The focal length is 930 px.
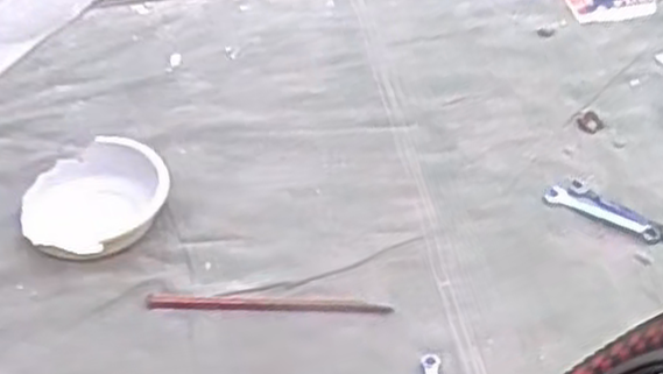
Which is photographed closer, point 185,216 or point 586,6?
point 185,216

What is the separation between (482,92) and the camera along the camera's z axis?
4.087 feet

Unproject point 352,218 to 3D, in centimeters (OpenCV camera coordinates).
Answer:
(2.6, 3.8, 113.2)

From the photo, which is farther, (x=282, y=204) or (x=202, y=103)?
(x=202, y=103)

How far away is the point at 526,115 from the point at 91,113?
0.613 metres

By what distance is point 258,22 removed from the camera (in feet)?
4.807

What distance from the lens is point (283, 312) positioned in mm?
1033

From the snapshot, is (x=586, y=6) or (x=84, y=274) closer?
(x=84, y=274)

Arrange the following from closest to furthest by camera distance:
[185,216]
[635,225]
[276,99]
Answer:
[635,225] → [185,216] → [276,99]

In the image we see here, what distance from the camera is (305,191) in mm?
1165

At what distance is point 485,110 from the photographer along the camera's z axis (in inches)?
47.67

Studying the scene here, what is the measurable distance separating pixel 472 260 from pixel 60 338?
467mm

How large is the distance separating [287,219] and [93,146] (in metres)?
0.276

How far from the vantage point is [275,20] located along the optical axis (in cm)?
146.4

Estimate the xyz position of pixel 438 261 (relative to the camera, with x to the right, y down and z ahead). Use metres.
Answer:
(0.124, 0.086, 1.067)

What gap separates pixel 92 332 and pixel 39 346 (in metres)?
0.059

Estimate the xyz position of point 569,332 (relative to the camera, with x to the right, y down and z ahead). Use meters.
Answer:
(0.246, 0.151, 0.943)

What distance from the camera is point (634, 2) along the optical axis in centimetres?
133.5

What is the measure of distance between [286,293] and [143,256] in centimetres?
18.2

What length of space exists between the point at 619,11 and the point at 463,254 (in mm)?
502

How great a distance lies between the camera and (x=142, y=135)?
4.243 ft

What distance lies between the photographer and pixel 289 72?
4.470 ft

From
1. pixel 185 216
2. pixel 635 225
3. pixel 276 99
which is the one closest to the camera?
pixel 635 225
